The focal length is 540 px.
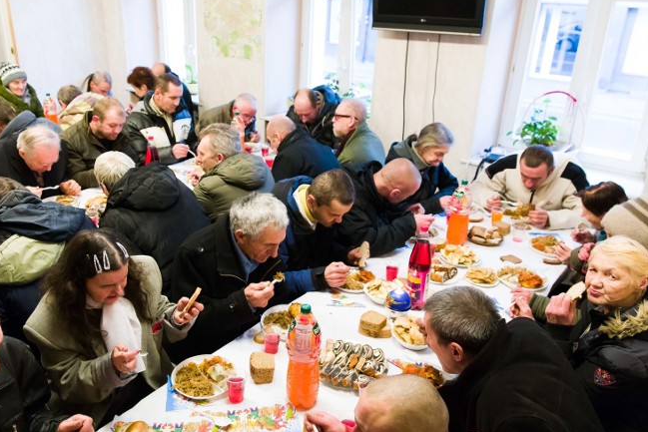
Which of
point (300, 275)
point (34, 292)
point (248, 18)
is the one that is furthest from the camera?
point (248, 18)

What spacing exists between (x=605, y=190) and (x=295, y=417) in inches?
104

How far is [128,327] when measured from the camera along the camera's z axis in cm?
223

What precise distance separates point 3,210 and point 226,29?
5.15 meters

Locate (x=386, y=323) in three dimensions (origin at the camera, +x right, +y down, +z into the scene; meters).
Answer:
(0.31, 0.54, 2.72)

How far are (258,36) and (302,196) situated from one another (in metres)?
4.18

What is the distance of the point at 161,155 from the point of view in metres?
5.17

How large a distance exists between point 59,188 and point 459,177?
393 cm

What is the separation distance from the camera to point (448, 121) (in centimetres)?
574

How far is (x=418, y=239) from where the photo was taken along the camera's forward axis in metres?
2.98

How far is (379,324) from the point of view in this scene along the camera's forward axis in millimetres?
2683

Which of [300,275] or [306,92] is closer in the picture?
[300,275]

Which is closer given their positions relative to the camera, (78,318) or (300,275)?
(78,318)

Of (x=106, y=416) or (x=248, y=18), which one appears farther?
(x=248, y=18)

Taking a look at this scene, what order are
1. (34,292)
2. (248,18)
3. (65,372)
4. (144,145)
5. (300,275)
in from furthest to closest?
(248,18), (144,145), (300,275), (34,292), (65,372)

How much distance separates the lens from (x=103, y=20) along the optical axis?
8191 mm

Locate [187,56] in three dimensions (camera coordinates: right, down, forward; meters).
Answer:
(-2.13, -2.49, 8.26)

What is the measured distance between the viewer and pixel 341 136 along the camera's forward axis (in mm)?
5291

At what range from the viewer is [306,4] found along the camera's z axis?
7.04 m

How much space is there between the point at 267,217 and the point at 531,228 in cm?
248

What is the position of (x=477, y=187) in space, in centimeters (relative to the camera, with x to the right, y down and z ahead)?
(134, -25, 477)

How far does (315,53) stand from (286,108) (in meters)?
0.83

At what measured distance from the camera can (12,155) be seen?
4.04 meters
